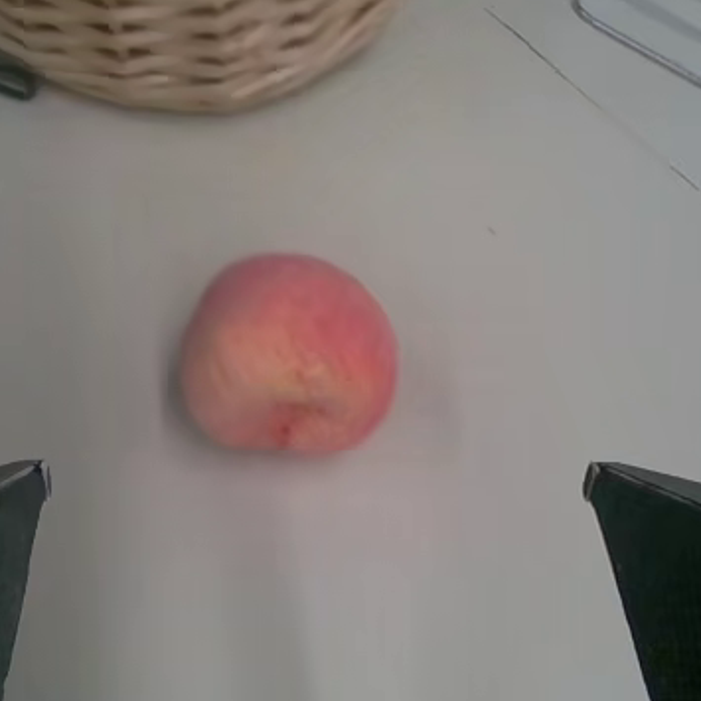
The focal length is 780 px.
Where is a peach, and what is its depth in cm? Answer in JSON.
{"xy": [287, 354], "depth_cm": 20.1}
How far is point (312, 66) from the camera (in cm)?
27.8
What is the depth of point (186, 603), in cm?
22.3
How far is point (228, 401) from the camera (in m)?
0.204
